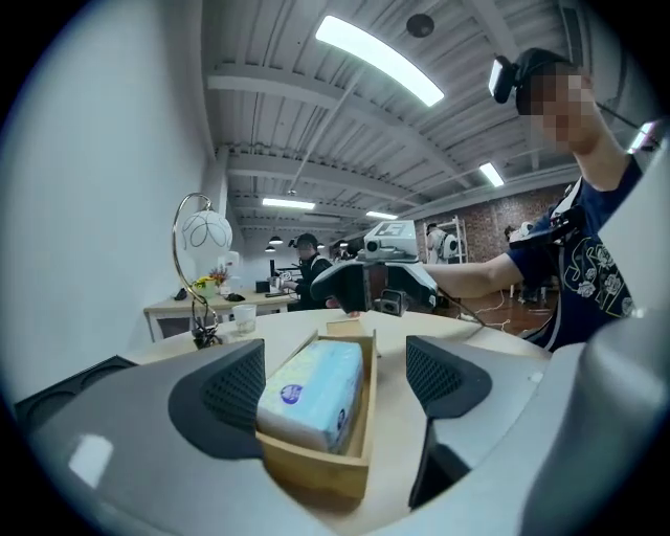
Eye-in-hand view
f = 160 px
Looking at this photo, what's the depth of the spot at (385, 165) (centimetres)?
It's roughly 274.0 cm from the lens.
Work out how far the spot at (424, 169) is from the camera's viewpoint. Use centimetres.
The spot at (424, 169) sits about 274.7 cm away.
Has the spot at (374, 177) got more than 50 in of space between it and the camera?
yep
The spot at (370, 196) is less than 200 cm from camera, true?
nope
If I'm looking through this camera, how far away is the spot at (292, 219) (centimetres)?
Looks like 463.5 cm.
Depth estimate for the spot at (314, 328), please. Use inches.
20.1 in from the camera.
